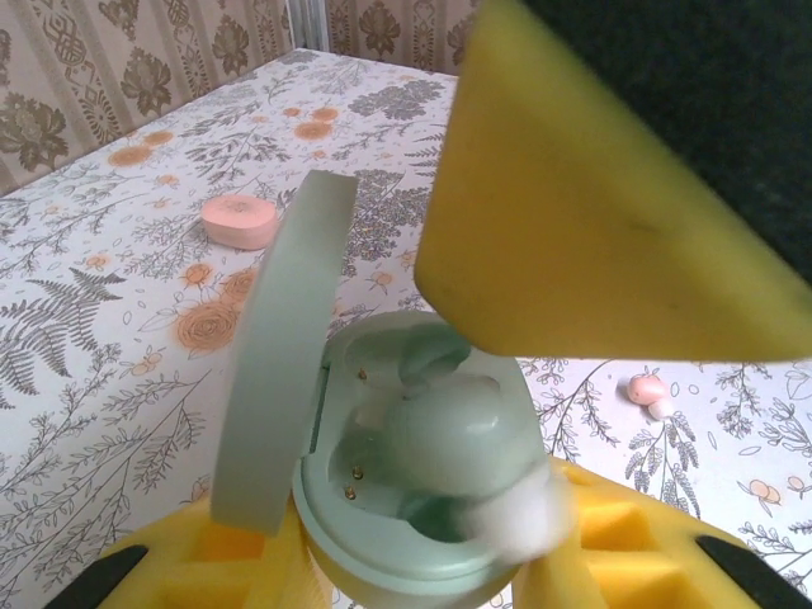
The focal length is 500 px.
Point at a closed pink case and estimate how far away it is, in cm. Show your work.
Position in the image: (241, 220)
Edges: (239, 194), (239, 249)
Apparent size = 249 - 194 = 55 px
Physical size ≈ 4.4 cm
Distance from the camera = focal length · physical size / apparent size = 500 · 4.4 / 55 = 40.0 cm
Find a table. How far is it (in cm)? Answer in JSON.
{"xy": [114, 368], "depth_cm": 29.7}
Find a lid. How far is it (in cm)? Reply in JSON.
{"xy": [273, 368], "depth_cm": 5.3}
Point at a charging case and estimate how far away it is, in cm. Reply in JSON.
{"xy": [432, 463], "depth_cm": 7.3}
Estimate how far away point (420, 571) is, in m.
0.061
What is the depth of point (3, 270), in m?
0.361
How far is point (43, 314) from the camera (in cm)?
33.0
